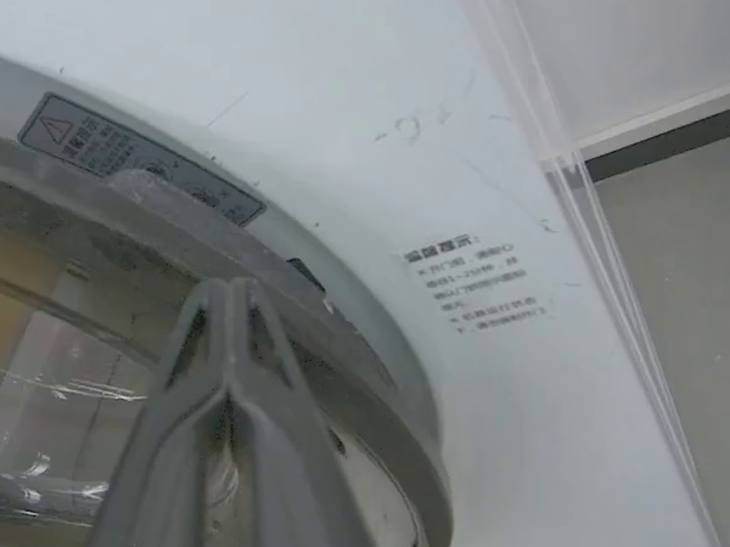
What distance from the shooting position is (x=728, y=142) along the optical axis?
0.793m

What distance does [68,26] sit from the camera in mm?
133

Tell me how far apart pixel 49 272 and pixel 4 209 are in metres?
0.021

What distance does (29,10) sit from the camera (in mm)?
129

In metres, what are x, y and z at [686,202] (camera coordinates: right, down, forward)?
(0.355, -0.082, 0.772)

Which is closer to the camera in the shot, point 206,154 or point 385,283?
point 206,154

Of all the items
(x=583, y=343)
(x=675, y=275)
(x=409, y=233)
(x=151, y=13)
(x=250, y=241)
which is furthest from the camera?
(x=675, y=275)

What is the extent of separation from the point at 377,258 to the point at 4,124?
0.116 m

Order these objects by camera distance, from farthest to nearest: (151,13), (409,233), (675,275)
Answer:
(675,275) → (409,233) → (151,13)

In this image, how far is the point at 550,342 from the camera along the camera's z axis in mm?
228

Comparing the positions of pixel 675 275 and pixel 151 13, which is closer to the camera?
pixel 151 13

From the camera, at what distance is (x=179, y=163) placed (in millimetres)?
157

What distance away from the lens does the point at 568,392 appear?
25.2 cm

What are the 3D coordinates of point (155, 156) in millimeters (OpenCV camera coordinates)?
(-56, -32, 153)

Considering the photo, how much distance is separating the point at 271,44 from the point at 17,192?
68 mm

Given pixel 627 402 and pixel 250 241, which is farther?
pixel 627 402

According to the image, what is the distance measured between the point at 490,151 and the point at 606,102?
0.662m

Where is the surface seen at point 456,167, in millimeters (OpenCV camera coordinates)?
(23, -28, 168)

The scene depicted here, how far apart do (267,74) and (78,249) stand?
6.3cm

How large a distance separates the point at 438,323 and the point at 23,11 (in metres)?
0.161

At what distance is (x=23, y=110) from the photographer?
0.440 feet

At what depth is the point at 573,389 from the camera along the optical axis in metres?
0.251

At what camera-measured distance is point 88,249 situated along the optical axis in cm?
12.9
